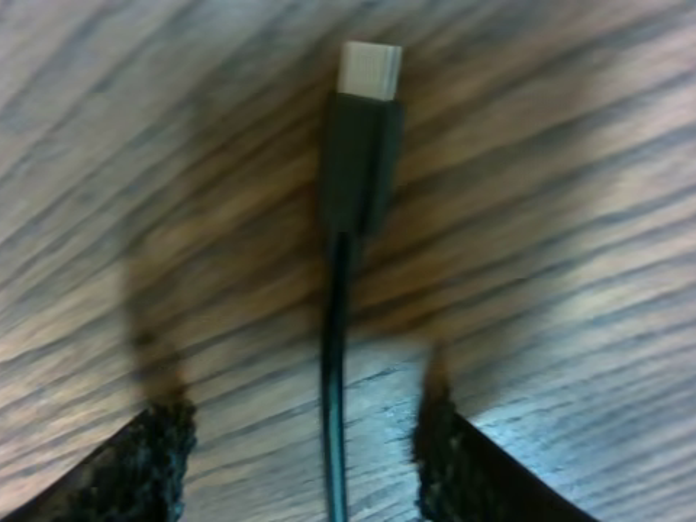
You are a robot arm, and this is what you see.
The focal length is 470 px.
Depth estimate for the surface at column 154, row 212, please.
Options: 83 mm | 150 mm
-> 83 mm
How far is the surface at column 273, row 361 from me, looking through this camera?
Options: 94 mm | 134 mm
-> 94 mm
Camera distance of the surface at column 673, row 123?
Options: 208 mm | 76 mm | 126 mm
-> 76 mm
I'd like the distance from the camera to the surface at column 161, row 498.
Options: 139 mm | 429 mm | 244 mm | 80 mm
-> 80 mm
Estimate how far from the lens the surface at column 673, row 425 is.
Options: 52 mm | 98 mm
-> 98 mm
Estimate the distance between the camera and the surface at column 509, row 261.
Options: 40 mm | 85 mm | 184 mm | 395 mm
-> 85 mm
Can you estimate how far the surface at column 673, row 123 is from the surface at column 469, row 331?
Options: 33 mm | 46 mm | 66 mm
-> 46 mm
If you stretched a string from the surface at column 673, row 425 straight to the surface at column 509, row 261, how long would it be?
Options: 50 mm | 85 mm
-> 50 mm
